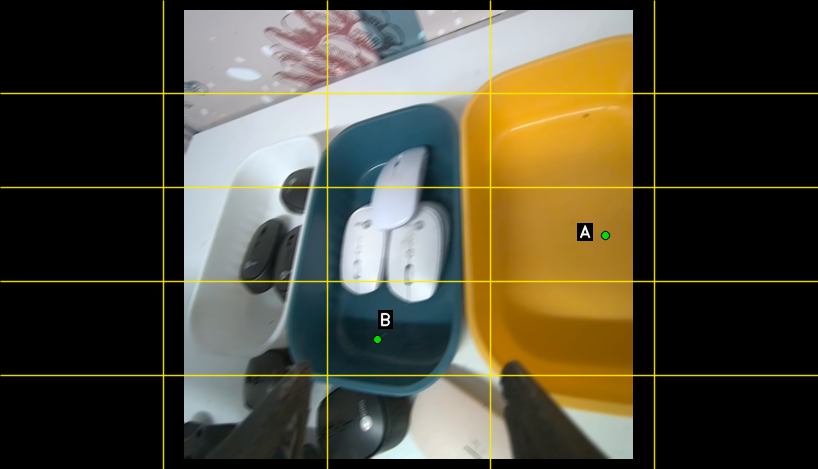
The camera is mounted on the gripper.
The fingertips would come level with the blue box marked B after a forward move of 132 mm.
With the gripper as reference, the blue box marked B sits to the left.
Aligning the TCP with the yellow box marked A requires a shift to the right.
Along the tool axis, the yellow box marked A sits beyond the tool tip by 135 mm.
